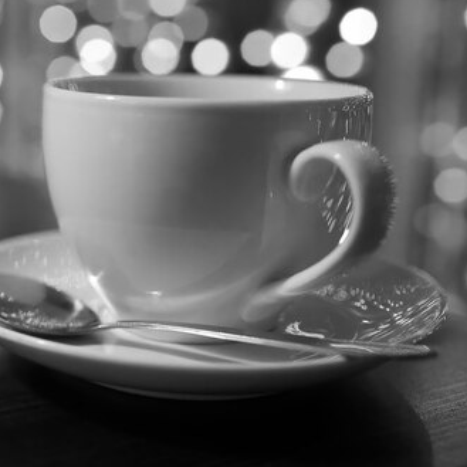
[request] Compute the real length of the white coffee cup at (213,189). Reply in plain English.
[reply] The maximum extent of the white coffee cup at (213,189) is roughly 9.6 cm.
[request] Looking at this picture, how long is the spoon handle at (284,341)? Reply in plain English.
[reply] Based on the photo, the length of the spoon handle at (284,341) is estimated at 8.6 cm.
